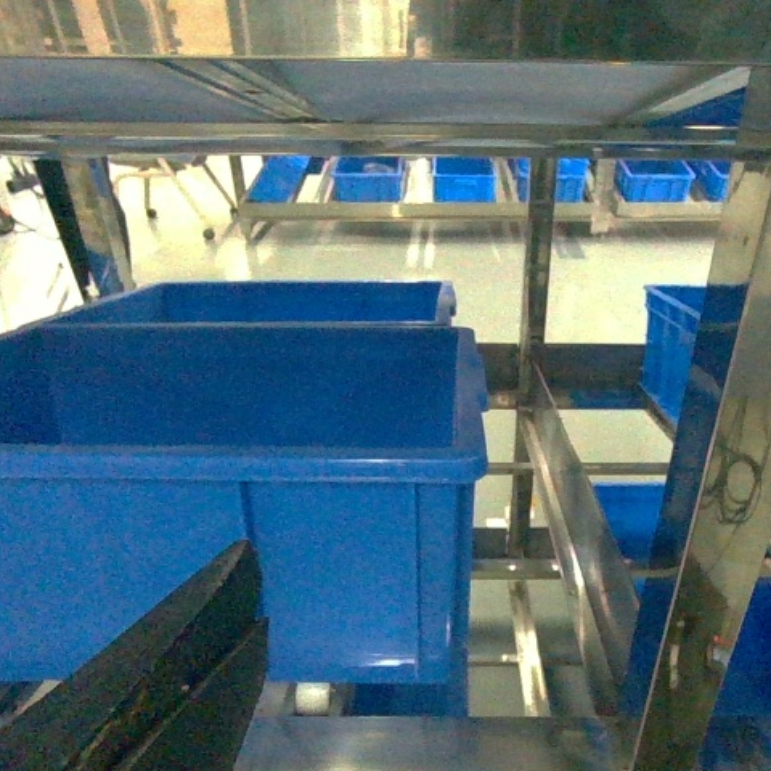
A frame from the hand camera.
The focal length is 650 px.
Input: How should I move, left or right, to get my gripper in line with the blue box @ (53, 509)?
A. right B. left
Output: B. left
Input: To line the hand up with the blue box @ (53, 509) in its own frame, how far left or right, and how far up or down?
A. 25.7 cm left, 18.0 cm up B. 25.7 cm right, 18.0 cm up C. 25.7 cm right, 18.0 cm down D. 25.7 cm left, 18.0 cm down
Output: D. 25.7 cm left, 18.0 cm down
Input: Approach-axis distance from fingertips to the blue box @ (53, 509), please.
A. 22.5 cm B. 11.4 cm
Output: A. 22.5 cm
